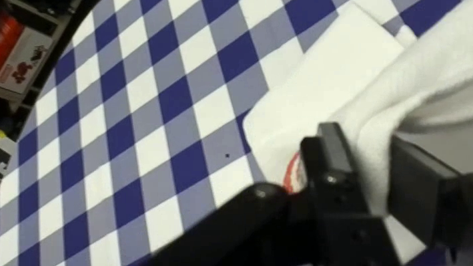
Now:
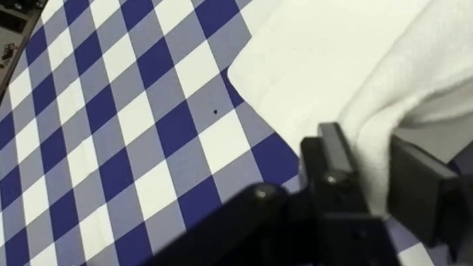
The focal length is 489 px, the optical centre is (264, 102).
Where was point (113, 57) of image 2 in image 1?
[136, 88]
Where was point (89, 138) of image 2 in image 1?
[106, 164]
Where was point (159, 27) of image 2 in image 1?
[182, 65]
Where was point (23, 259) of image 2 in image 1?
out of view
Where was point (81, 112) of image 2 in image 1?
[101, 138]
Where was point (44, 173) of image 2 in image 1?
[61, 192]
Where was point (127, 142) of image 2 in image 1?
[142, 173]
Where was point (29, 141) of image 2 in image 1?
[50, 159]
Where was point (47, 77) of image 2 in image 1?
[72, 99]
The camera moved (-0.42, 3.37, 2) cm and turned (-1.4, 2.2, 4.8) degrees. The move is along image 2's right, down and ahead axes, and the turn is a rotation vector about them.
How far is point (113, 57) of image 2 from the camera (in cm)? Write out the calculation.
Match in image 1: (136, 88)
Lens distortion: small
Corrected for the turn = (136, 88) rotated by (1.4, -2.2, -4.8) degrees = (114, 88)
Parallax in y = 88 - 57 = 31 px
Pixels from centre = 88 - 102 = -14 px
Depth = (focal length * move down - pixels from centre * move ahead) / parallax = (489 * 3.37 - (-14) * 2) / 31 = (1647.93 - (-28)) / 31 = 1675.93 / 31 = 54.1 cm
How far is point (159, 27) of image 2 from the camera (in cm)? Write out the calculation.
Match in image 1: (182, 65)
Lens distortion: small
Corrected for the turn = (182, 65) rotated by (1.4, -2.2, -4.8) degrees = (159, 61)
Parallax in y = 61 - 27 = 34 px
Pixels from centre = 61 - 102 = -41 px
Depth = (focal length * move down - pixels from centre * move ahead) / parallax = (489 * 3.37 - (-41) * 2) / 34 = (1647.93 - (-82)) / 34 = 1729.93 / 34 = 50.9 cm
